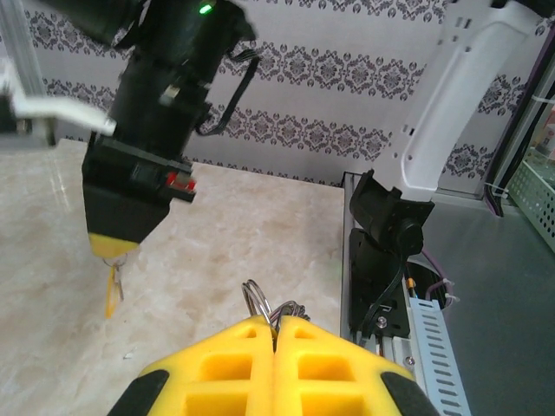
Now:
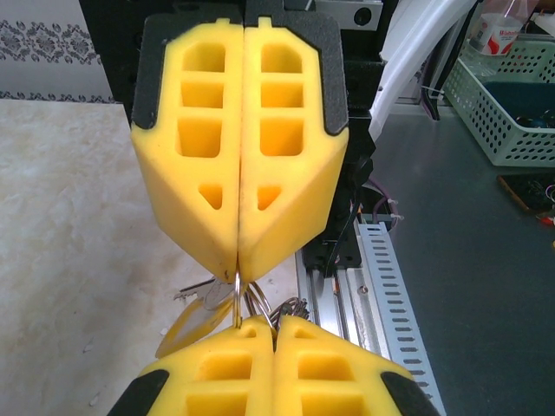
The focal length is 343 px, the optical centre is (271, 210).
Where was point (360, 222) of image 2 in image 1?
[411, 296]
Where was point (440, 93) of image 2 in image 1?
[505, 191]
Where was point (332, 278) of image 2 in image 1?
[376, 342]
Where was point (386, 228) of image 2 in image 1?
[439, 306]
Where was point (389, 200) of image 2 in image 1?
[445, 280]
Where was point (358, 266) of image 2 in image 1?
[406, 336]
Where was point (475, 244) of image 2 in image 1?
[544, 342]
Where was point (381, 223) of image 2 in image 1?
[435, 300]
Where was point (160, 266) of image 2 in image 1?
[209, 298]
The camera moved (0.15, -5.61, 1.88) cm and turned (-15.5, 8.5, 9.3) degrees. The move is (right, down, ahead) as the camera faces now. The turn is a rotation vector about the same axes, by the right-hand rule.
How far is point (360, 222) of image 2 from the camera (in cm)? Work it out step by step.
In image 1: (411, 296)
Lens distortion: small
Without the rotation = (411, 296) rotated by (15.5, -8.5, -9.3) degrees = (356, 182)
Disparity in y = 182 − 222 = -40 px
Pixels from centre = 182 − 210 = -28 px
Depth = (focal length × move down − pixels from centre × move ahead) ÷ disparity = (343 × (-5.61) − (-28) × 1.88) ÷ (-40) = (-1924.23 − (-52.64)) ÷ (-40) = -1871.59 ÷ (-40) = 46.8 cm
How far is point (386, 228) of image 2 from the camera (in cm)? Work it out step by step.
In image 1: (439, 306)
Lens distortion: small
Without the rotation = (439, 306) rotated by (15.5, -8.5, -9.3) degrees = (381, 187)
Disparity in y = 187 − 228 = -41 px
Pixels from centre = 187 − 210 = -23 px
Depth = (focal length × move down − pixels from centre × move ahead) ÷ disparity = (343 × (-5.61) − (-23) × 1.88) ÷ (-41) = (-1924.23 − (-43.24)) ÷ (-41) = -1880.99 ÷ (-41) = 45.9 cm
